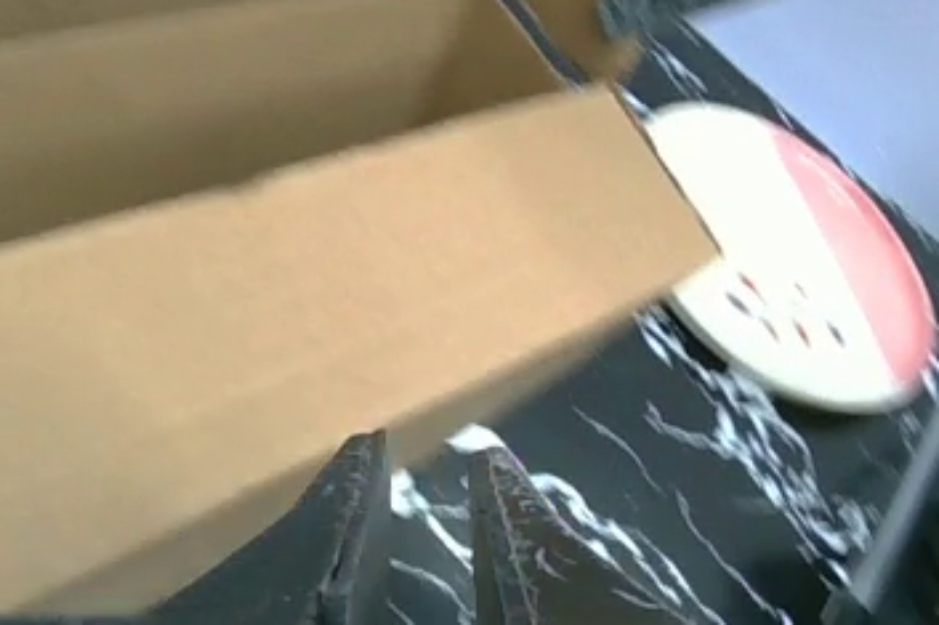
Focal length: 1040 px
**Question:** Where does the box at (62, 174) sit laterally compared with the fingertips?
**Answer:** Left 9.4 centimeters.

**Question:** What is the forward (approach-axis) distance from the jaw tips to the box at (62, 174)?
**Answer:** ~11.4 centimeters.

